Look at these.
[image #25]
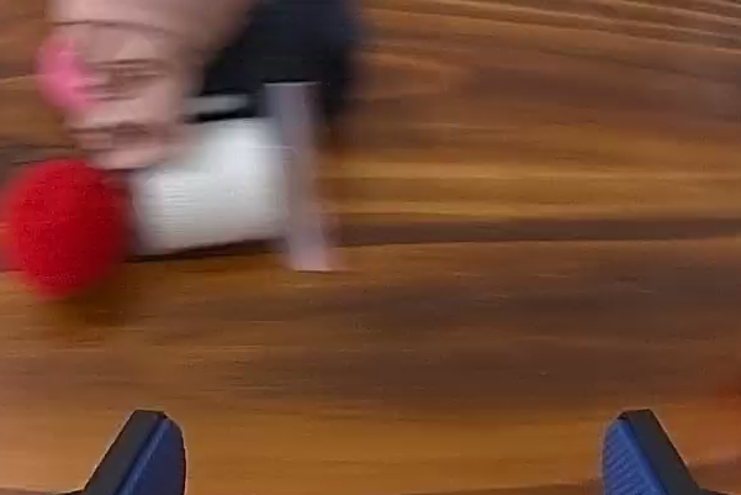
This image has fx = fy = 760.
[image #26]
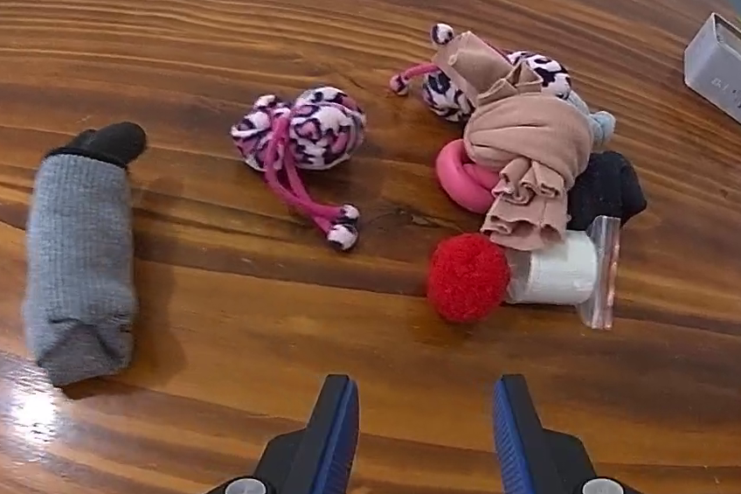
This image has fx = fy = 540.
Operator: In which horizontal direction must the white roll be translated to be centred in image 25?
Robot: right
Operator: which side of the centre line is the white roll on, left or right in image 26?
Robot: right
